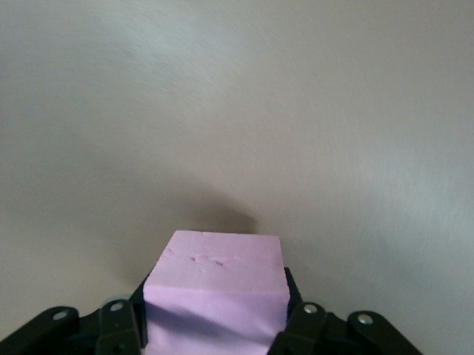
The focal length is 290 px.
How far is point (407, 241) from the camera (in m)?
0.19
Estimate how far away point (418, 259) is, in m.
0.19
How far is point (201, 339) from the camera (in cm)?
12.0
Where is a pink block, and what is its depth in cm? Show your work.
Location: (216, 293)
Endpoints: (144, 292), (288, 292)
Size in the image = 288 - 144 = 144 px
True size ≈ 5.9 cm
Depth = focal length * true size / size in the image = 290 * 5.9 / 144 = 11.9 cm
